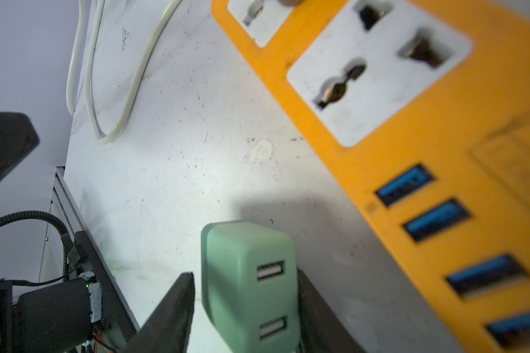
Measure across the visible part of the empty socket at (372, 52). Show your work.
Actual size ≈ 3.4 cm
Opposite edges: (339, 12), (412, 100)
Apparent size = √((412 - 339)² + (100 - 12)²) = 114 px
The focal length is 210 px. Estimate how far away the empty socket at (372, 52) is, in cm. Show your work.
Depth = focal length × actual size / apparent size = 210 × 3.4 / 114 = 6.3 cm
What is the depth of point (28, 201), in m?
0.42
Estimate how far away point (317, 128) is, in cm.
6.7
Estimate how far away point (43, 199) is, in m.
0.44
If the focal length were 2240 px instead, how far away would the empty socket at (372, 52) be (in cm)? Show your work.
Depth = focal length × actual size / apparent size = 2240 × 3.4 / 114 = 66.8 cm
